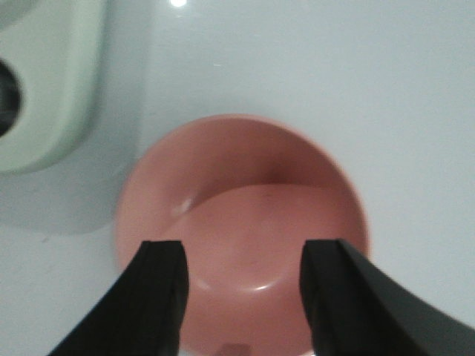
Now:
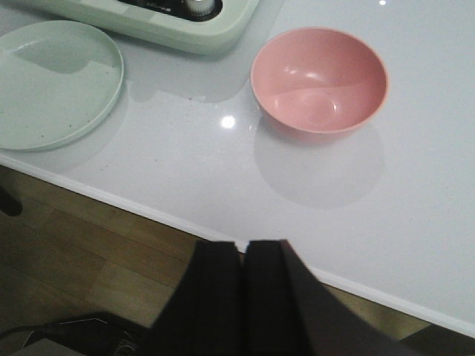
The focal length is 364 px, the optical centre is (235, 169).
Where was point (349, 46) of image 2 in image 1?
[288, 142]
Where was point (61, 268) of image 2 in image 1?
hidden
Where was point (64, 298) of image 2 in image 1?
hidden
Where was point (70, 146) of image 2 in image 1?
out of view
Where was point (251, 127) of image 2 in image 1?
hidden
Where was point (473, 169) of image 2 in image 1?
out of view
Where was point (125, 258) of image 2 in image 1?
hidden
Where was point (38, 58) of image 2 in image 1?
out of view
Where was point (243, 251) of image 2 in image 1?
out of view
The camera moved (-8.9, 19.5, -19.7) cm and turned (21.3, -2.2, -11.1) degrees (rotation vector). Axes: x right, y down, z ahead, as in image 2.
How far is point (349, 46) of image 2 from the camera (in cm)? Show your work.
Same point in image 1: (288, 142)
Lens distortion: small
With the camera's turn undone = (288, 142) rotated by (-21.3, 2.2, 11.1) degrees = (296, 293)
Disparity in y = 293 - 46 = 247 px
Pixels from centre = 293 - 169 = 124 px
Depth = (focal length * move down - pixels from centre * move ahead) / disparity = (364 * 19.5 - 124 * (-19.7)) / 247 = (7098 - (-2442.8)) / 247 = 9540.8 / 247 = 38.6 cm
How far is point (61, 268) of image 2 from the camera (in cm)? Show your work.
Same point in image 1: hidden, so can't triangulate
Estimated depth: about 111.7 cm
